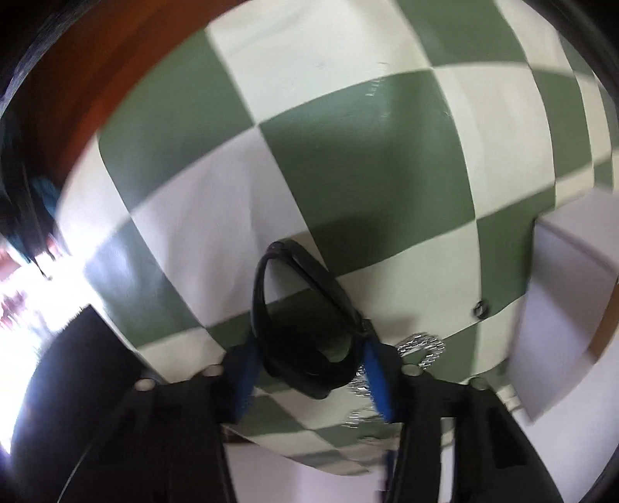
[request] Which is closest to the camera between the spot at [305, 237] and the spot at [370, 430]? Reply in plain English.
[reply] It's the spot at [305, 237].
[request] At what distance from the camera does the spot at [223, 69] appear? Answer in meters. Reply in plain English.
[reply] 0.064 m from the camera.
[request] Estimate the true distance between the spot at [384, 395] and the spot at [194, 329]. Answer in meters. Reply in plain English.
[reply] Close to 0.108 m.
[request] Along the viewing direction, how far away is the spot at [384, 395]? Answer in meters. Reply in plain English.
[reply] Roughly 0.071 m from the viewpoint.
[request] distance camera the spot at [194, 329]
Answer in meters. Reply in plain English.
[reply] It's roughly 0.123 m from the lens.
